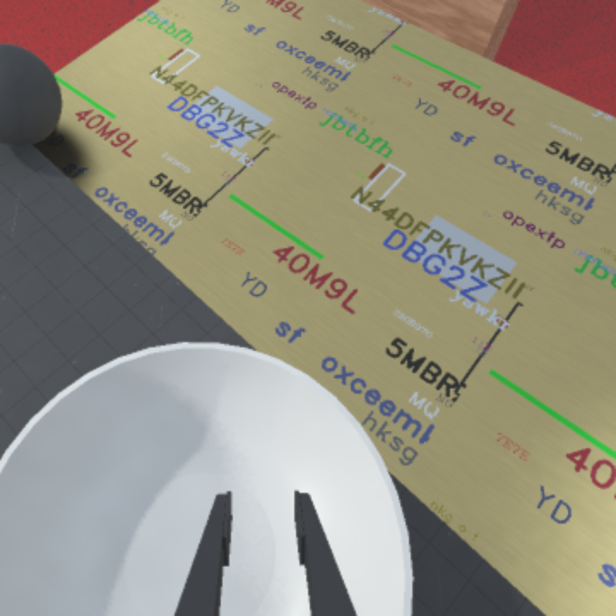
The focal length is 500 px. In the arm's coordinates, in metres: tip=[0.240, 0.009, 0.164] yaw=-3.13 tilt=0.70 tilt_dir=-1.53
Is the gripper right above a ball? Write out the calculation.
Ball: at (9, 94)
Where the gripper would land if it went straight down: (269, 533)
Gap right in the picture: about -0.163 m
Gap up in the picture: about 0.259 m
Picture right, in the arm's axes = (cos(yaw), sin(yaw)) = (cos(-3.13), sin(-3.13)) = (-1.000, -0.012)
Picture up, in the arm's axes = (-sin(yaw), cos(yaw)) = (0.012, -1.000)
Move = gap right * picture right + gap up * picture up = -0.163 * (-1.000, -0.012) + 0.259 * (0.012, -1.000) = (0.166, -0.257) m
Goal = tip + move = (0.240, 0.009) + (0.166, -0.257) = (0.406, -0.248) m
Distance to move = sqrt(0.166^2 + (-0.257)^2) = 0.306 m
Lined up (within 0.02 m)? 0.306 >= 0.02, so no
